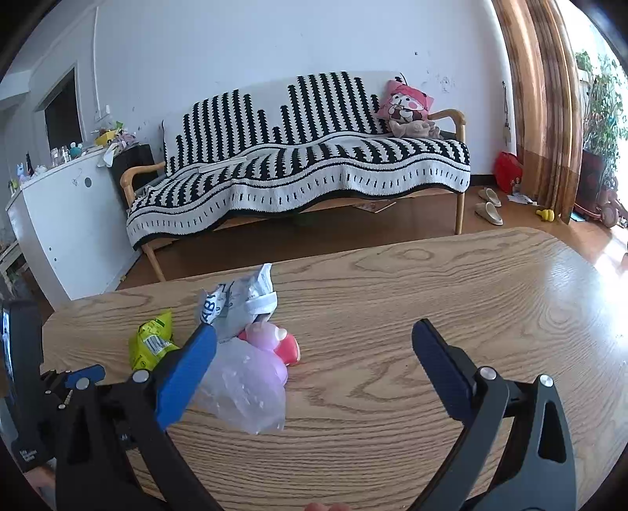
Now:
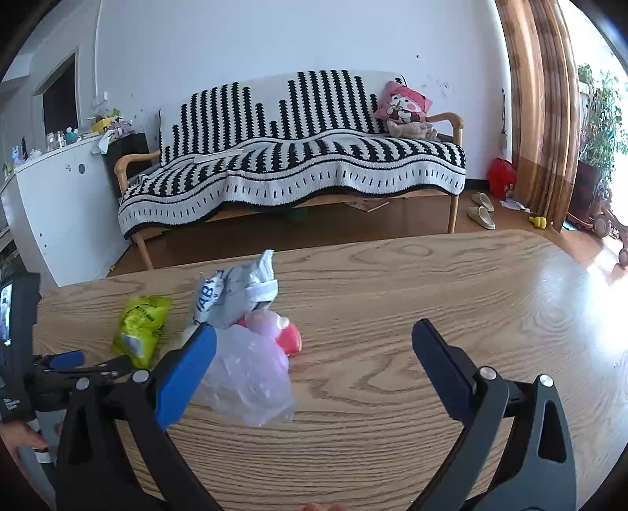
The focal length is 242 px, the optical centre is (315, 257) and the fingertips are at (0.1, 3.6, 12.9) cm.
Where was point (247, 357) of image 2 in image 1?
[243, 370]
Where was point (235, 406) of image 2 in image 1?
[234, 413]
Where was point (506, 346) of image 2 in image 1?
[508, 350]
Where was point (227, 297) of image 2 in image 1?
[229, 310]
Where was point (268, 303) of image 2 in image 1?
[268, 315]
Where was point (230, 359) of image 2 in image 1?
[228, 371]
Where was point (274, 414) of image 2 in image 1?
[268, 423]
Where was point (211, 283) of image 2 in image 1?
[212, 298]
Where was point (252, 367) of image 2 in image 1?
[248, 378]
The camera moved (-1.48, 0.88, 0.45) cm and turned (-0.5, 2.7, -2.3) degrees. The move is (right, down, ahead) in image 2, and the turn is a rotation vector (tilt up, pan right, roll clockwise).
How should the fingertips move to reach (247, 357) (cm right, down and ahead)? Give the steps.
In image 1: (243, 370)
Lens distortion: too large to triangulate
Estimated depth ≈ 13.1 cm
Right of the camera ≈ -4.1 cm
Down from the camera ≈ 6.0 cm
From the fingertips = (right, down, depth) − fingertips = (-4.1, 6.0, 13.1) − (0.1, 3.6, 12.9) = (-4.2, 2.4, 0.2) cm
Between the fingers? no
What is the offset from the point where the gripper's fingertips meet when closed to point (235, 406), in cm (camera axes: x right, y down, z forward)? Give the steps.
In image 1: (234, 413)
Lens distortion: too large to triangulate
Estimated depth ≈ 12.2 cm
Right of the camera ≈ -5.0 cm
Down from the camera ≈ 9.1 cm
From the fingertips = (right, down, depth) − fingertips = (-5.0, 9.1, 12.2) − (0.1, 3.6, 12.9) = (-5.1, 5.5, -0.7) cm
Between the fingers? no
